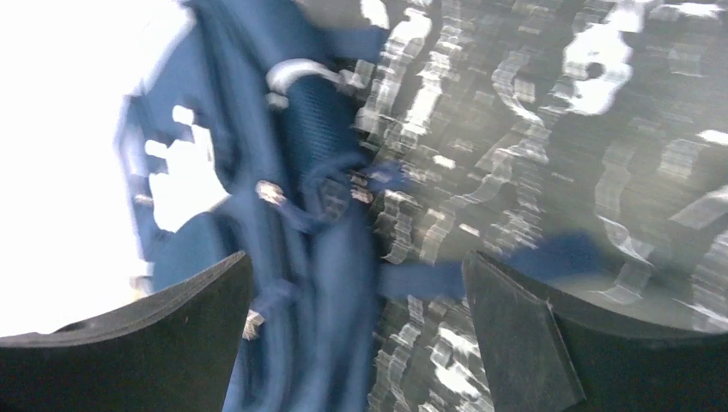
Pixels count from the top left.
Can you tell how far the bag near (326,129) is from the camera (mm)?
About 268 mm.
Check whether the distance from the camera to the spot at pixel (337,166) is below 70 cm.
Yep.
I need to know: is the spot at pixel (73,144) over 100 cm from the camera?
Nope.
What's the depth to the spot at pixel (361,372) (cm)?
The depth is 28.8 cm.
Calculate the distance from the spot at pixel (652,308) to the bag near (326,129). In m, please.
Best guess: 0.217 m.
